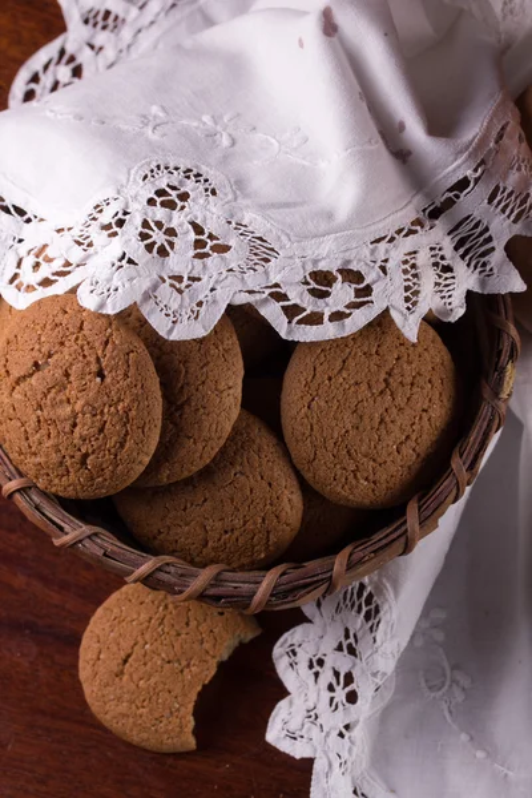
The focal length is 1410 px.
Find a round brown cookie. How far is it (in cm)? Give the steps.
Location: (370, 412)
Edges: (322, 492), (424, 323)
Size in the image = sqrt((424 - 322)^2 + (492 - 323)^2) = 197 px
Real size ≈ 6.7 cm
Distance from the camera = focal length * real size / size in the image = 1410 * 6.7 / 197 = 48.0 cm
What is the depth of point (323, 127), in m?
0.469
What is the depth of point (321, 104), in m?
0.469
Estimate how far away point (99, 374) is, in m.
0.447
